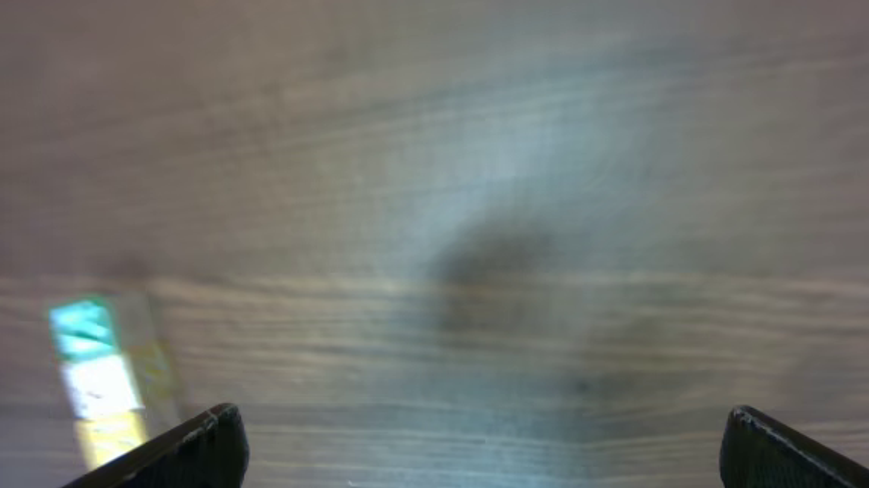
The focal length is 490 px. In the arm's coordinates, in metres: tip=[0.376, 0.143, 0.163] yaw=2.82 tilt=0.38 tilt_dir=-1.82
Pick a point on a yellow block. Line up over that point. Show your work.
Yellow block: pixel (112, 435)
Going straight down, the gripper lands at: (491, 301)
Error right in the picture ≈ -0.194 m
Error up in the picture ≈ -0.067 m
Picture right, in the arm's axes = (cos(yaw), sin(yaw)) = (cos(2.82), sin(2.82)) = (-0.949, 0.316)
Picture up, in the arm's axes = (-sin(yaw), cos(yaw)) = (-0.316, -0.949)
Move = error right × picture right + error up × picture up = -0.194 × (-0.949, 0.316) + (-0.067) × (-0.316, -0.949) = (0.205, 0.002) m
New position = tip + move = (0.376, 0.143) + (0.205, 0.002) = (0.581, 0.145) m
Length of the move = √(0.205² + 0.002²) = 0.205 m
Lined up before the move (within 0.02 m)? 0.205 ≥ 0.02, so no
